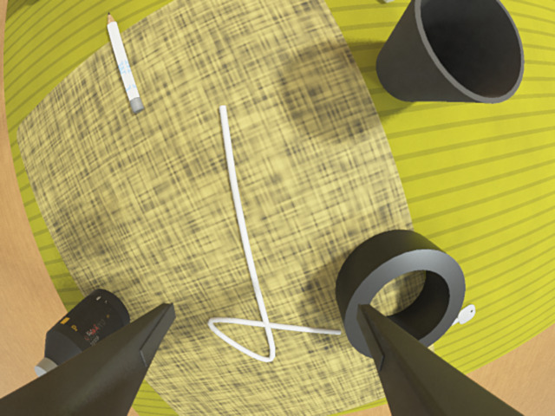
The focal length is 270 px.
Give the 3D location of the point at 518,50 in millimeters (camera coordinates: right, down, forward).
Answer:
(139, -91, 94)

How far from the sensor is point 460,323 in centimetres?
24.7

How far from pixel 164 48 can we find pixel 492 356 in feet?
1.781

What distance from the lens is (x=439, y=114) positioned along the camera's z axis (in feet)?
0.647

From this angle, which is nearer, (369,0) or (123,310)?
(369,0)

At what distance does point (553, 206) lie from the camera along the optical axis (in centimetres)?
21.0

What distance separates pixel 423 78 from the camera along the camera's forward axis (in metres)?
0.122

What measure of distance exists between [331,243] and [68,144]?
10.77 inches

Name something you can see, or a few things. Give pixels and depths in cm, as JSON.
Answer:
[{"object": "pencil", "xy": [124, 66], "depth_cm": 18.6}, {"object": "key", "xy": [465, 314], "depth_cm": 24.0}, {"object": "bottle", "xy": [82, 328], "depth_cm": 18.7}, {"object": "cup", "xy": [460, 46], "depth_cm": 14.0}]

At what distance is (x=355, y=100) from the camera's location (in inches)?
7.80

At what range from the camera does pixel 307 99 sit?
0.655ft

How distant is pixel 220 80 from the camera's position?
19.8 cm

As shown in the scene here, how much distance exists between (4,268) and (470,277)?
6.387 feet

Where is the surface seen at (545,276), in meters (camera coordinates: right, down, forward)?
(0.361, 0.092, 0.232)

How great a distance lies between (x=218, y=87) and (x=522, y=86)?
0.305m

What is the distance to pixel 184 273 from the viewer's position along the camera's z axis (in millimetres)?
238

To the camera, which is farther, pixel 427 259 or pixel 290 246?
pixel 290 246

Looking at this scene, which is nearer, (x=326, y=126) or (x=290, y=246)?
(x=326, y=126)
